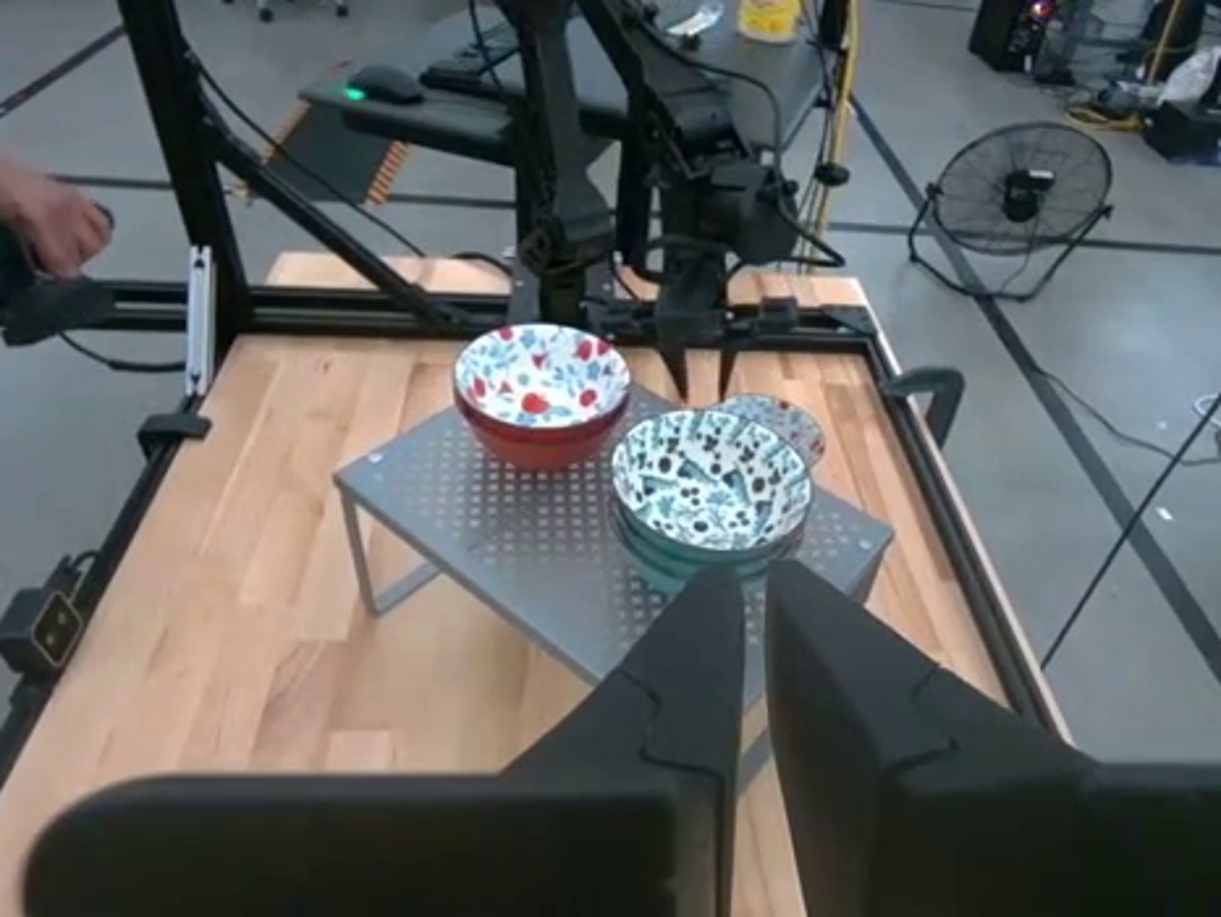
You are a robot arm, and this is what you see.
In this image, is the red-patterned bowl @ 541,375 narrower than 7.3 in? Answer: yes
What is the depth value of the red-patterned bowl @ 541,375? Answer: 585 mm
